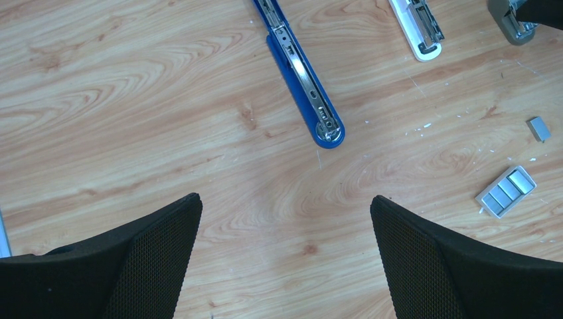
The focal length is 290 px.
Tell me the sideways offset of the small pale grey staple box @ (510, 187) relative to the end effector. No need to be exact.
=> Right by 10 inches.
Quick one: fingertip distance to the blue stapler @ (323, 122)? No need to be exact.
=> 7 inches.
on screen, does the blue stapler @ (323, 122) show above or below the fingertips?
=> Above.
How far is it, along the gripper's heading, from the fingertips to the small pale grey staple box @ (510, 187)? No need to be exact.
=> 4 inches.
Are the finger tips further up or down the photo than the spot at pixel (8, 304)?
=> Up.
